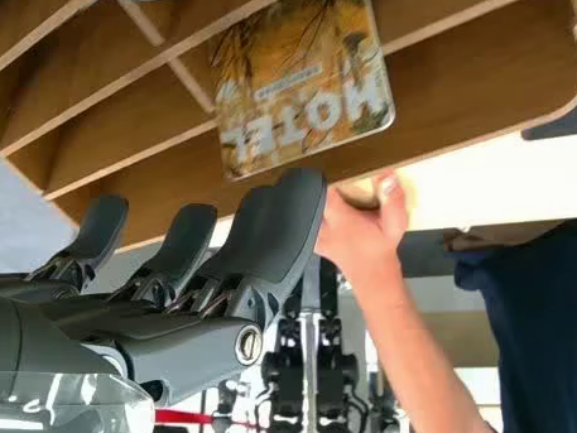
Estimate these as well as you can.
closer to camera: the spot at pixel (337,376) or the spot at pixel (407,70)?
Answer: spot at pixel (407,70)
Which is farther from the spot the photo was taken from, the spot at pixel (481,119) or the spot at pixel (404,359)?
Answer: spot at pixel (404,359)
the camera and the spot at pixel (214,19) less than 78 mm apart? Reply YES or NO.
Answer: NO
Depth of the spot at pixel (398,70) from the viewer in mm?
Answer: 165
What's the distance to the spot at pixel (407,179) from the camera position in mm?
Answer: 426
